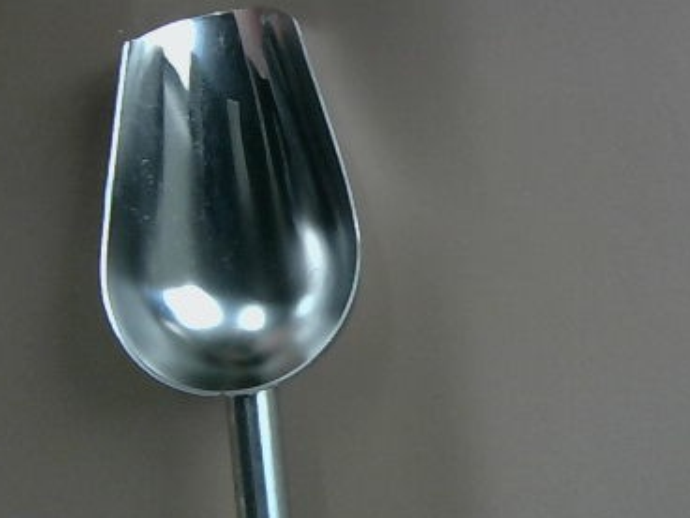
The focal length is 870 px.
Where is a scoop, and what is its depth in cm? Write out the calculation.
Location: (229, 222)
Edge pixels: (113, 327), (338, 327)
Span in the image = 338 − 113 = 225 px
Physical span ≈ 8.1 cm
Distance from the camera = focal length × physical span ÷ span in the image = 870 × 8.1 ÷ 225 = 31.3 cm
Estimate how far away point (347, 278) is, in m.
0.318
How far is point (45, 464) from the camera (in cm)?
36.6
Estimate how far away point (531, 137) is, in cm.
34.1
